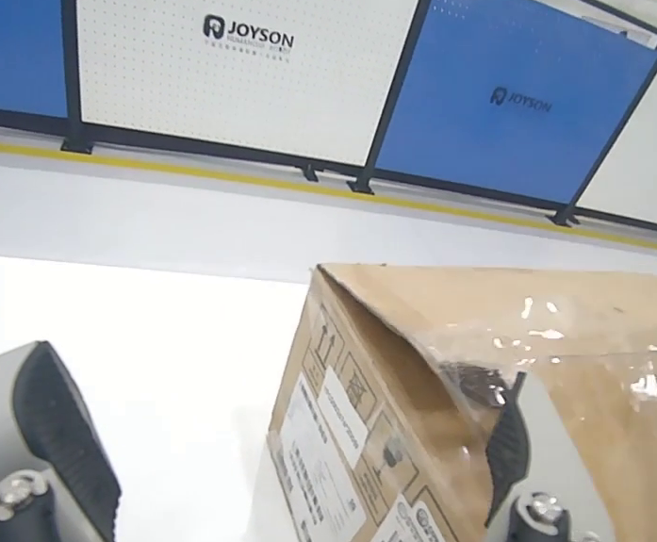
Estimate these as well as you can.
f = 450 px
[request] From the viewpoint of this shot, is the fence panels @ [248, 1] under 1.4 m away? Write 1 for yes and 0 for no.
[reply] 0
[request] What distance is the spot at [218, 427] from the camera at?
[reply] 0.34 m
[request] Could you work out the distance between the spot at [34, 123] and the fence panels @ [248, 1]?
[reply] 1.11 m
[request] Say how far the spot at [216, 111] is from the spot at [218, 427].
[reply] 2.21 m
[request] Is the spot at [23, 175] nearer to the point the photo was taken from than the spot at [567, 459]? Write 1 for yes and 0 for no.
[reply] 0
[request] Estimate, in the real 3D scene, the distance from the spot at [11, 93] to the spot at [567, 459].
[reply] 2.53 m
[request] Check if the spot at [11, 191] is closer to camera than the spot at [34, 123]. Write 1 for yes and 0 for no.
[reply] 1
